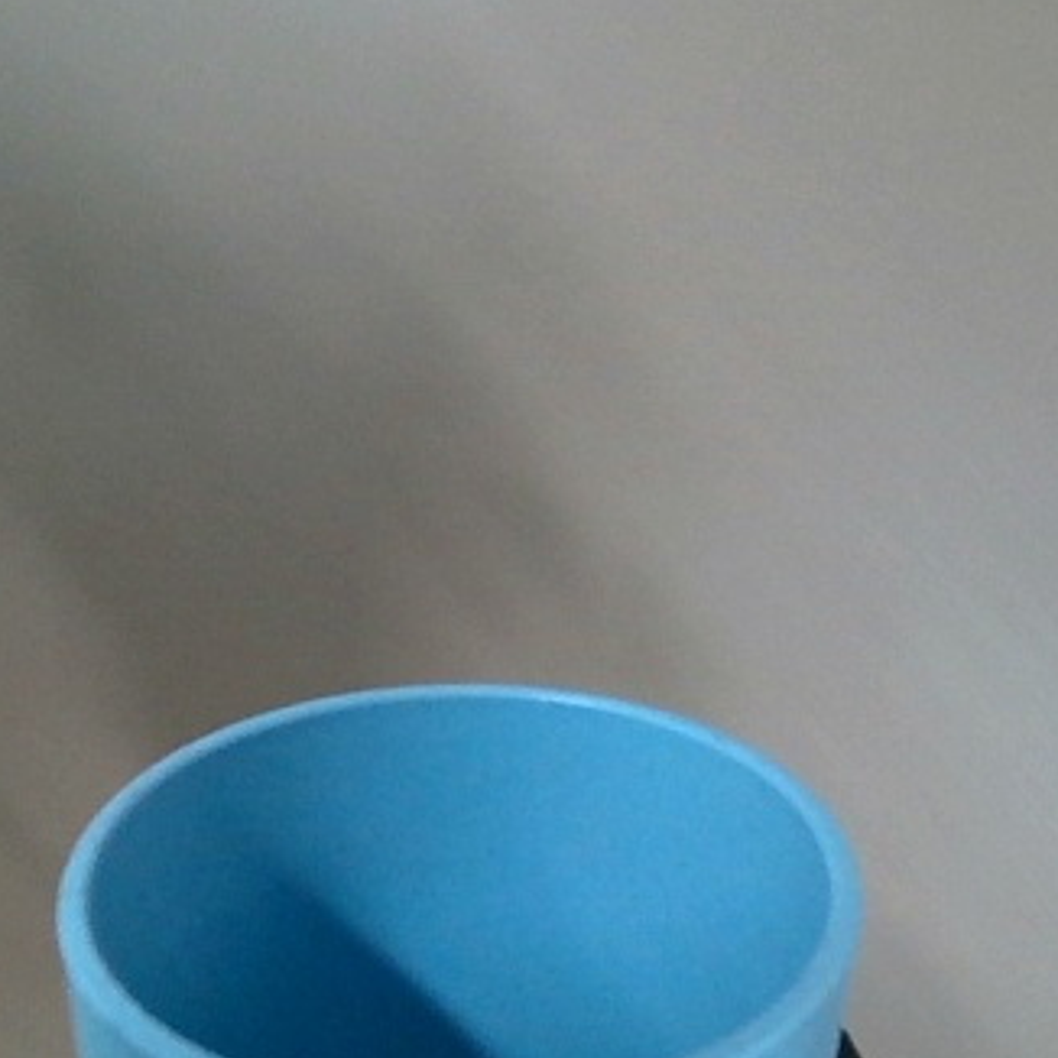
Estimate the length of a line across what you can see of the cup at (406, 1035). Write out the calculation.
True size ≈ 6.7 cm
Edge pixels: (76, 1035), (835, 1035)
Size in the image = 835 - 76 = 759 px
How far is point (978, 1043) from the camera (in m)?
0.283
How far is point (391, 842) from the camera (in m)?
0.157
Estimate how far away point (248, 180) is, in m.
0.272
